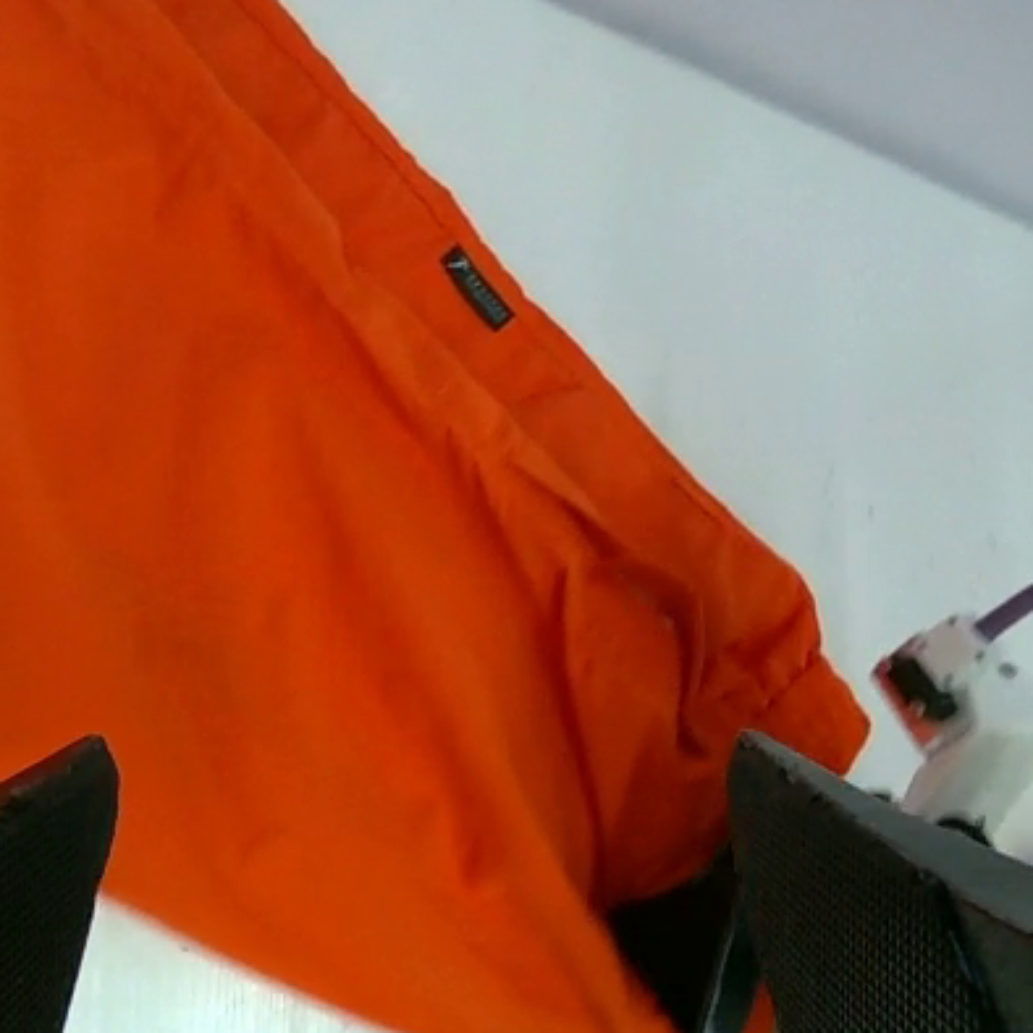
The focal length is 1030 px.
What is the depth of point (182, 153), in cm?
37.8
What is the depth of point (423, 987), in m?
0.379
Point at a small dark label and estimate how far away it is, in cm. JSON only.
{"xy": [478, 287], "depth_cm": 42.8}
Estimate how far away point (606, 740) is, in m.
0.419
